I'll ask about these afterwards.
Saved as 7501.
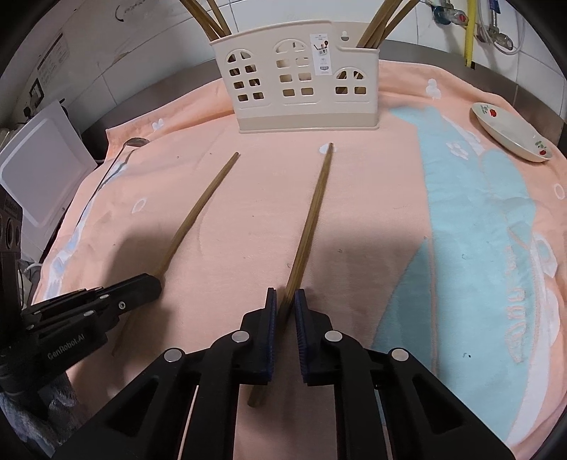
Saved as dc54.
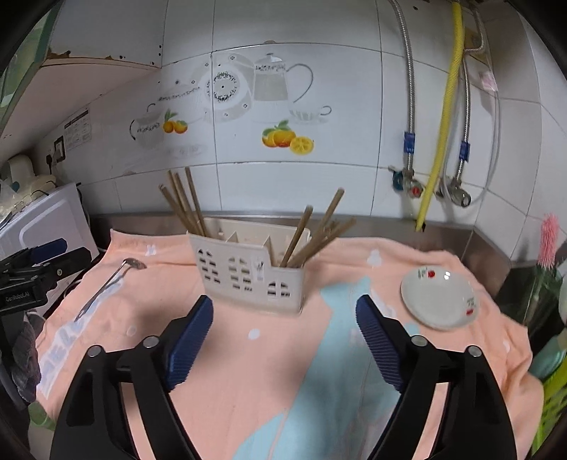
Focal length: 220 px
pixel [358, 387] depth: 24.1 centimetres.
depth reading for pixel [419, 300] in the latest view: 36.4 centimetres.
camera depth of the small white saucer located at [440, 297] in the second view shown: 36.1 centimetres.
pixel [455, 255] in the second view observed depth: 41.0 centimetres.
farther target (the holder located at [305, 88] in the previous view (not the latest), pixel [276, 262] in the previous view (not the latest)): The holder located at [305, 88] in the previous view (not the latest).
